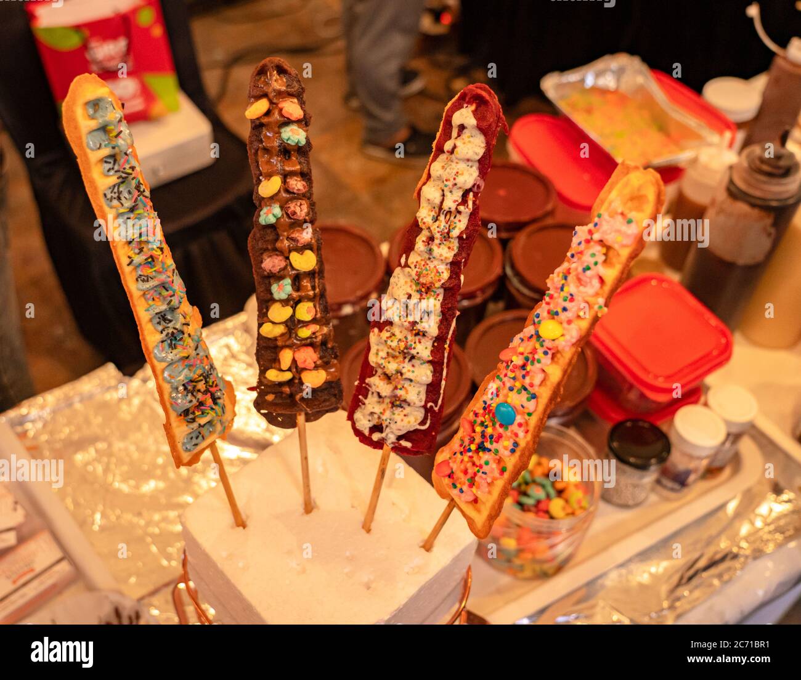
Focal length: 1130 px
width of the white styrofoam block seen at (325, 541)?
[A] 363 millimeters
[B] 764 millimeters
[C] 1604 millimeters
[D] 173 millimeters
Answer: [D]
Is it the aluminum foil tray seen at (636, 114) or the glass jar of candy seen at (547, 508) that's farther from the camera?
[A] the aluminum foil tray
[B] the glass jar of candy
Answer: [A]
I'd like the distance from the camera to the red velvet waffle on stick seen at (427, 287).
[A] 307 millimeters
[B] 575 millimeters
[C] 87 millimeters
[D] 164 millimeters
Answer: [B]
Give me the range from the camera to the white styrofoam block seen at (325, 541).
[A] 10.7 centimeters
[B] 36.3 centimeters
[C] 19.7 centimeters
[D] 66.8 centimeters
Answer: [D]
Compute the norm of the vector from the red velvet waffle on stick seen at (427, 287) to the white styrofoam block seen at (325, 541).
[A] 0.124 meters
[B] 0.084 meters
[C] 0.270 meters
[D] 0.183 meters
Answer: [D]
